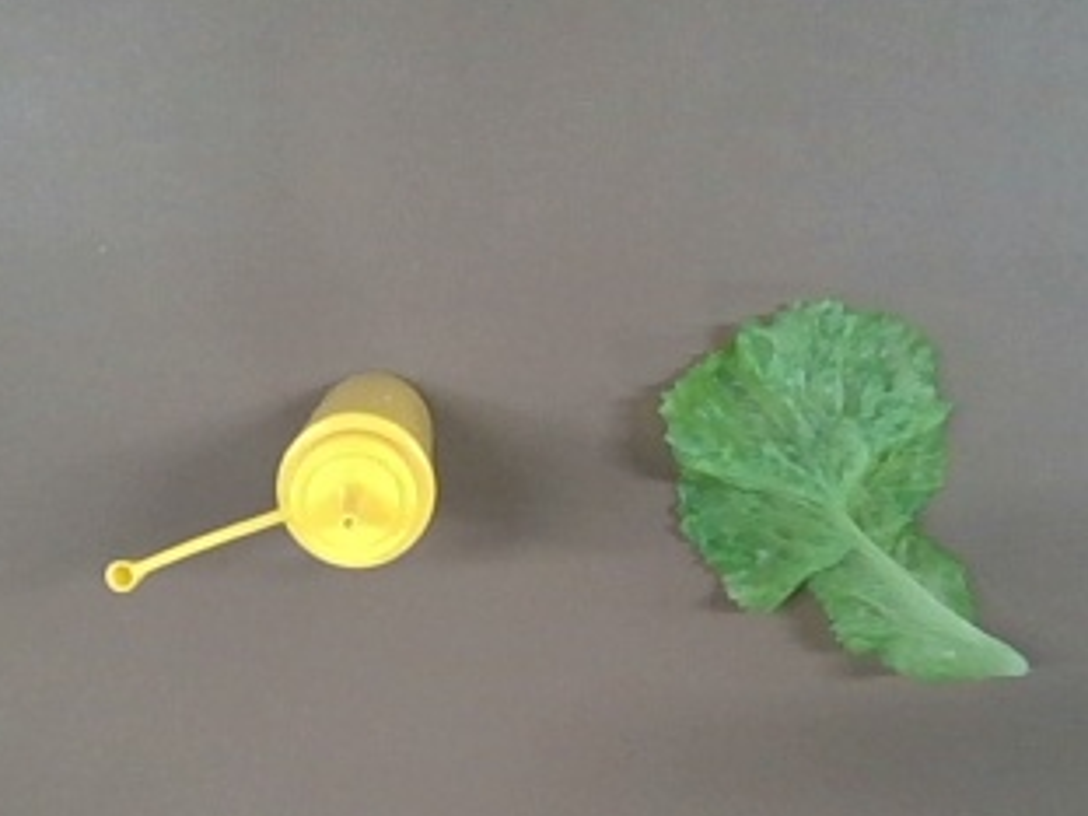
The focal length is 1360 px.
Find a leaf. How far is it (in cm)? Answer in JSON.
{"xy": [799, 429], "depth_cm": 52.6}
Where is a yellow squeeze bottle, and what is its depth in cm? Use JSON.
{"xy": [358, 485], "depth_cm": 39.6}
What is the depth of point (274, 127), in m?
0.522
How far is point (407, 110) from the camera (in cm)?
52.0
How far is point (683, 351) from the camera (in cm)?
53.9
